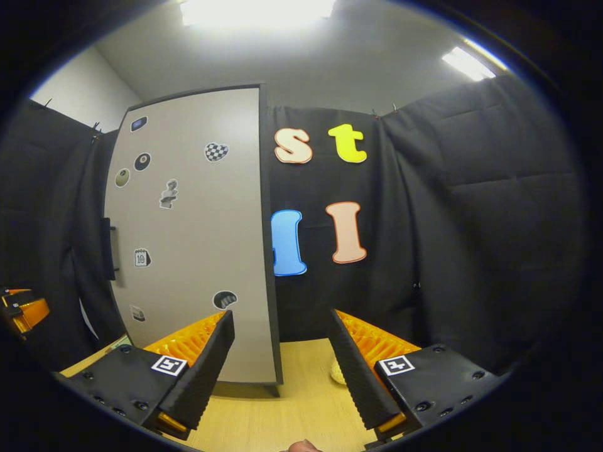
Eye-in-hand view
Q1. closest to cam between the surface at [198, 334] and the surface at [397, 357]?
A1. The surface at [397, 357].

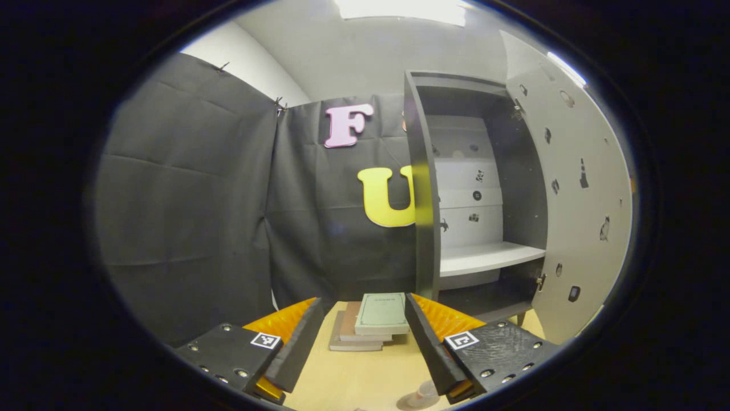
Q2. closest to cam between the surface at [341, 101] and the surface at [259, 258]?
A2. The surface at [259, 258].

